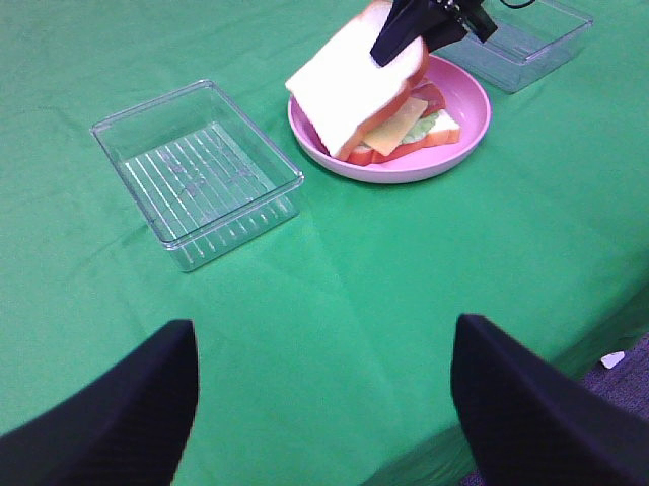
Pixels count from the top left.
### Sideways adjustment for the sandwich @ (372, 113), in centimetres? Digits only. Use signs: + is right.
5.1

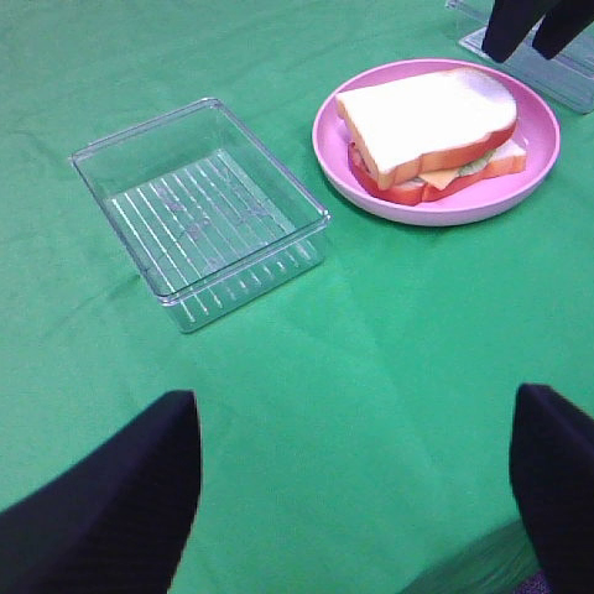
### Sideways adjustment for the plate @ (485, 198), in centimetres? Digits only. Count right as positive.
11.5

